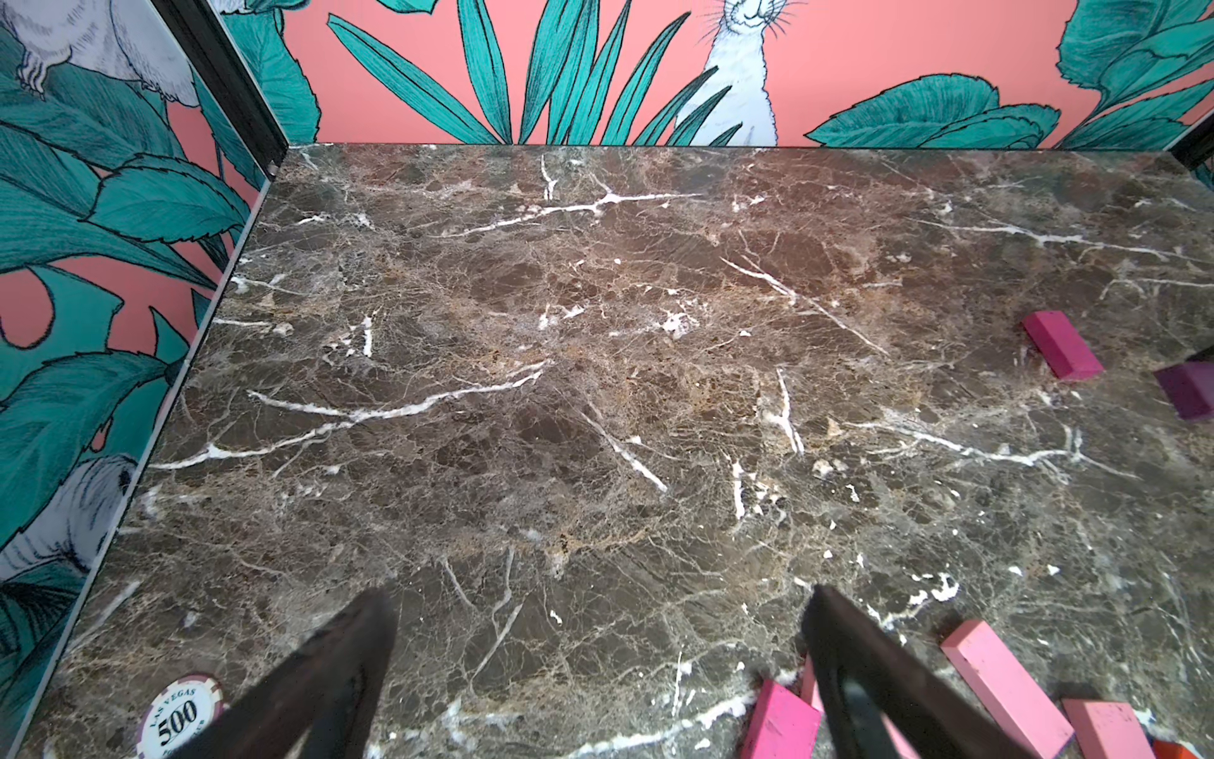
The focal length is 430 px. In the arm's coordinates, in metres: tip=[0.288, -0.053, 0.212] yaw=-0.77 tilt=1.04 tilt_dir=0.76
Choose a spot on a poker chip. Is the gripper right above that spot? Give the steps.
Poker chip: at (180, 713)
Going straight down, the gripper lands at: (575, 640)
Offset right in the picture ~ -0.216 m
Offset up in the picture ~ -0.033 m
Picture right, in the arm's axes = (cos(yaw), sin(yaw)) = (cos(-0.77), sin(-0.77)) = (0.718, -0.696)
Picture up, in the arm's axes = (-sin(yaw), cos(yaw)) = (0.696, 0.718)
Move = offset right * picture right + offset up * picture up = -0.216 * (0.718, -0.696) + (-0.033) * (0.696, 0.718) = (-0.178, 0.127) m
Goal = tip + move = (0.288, -0.053) + (-0.178, 0.127) = (0.110, 0.074) m
Length of the move = sqrt((-0.178)**2 + 0.127**2) = 0.219 m
Lined up (within 0.02 m)? 0.219 >= 0.02, so no
